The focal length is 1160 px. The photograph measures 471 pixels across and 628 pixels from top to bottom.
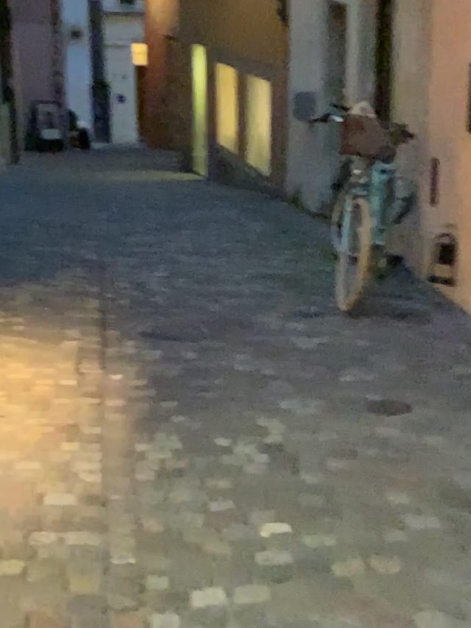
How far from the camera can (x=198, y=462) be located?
399cm

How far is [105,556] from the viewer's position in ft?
10.6

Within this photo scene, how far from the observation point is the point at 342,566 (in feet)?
10.3

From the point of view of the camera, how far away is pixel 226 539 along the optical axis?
335 centimetres

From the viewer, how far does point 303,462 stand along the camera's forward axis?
3982mm
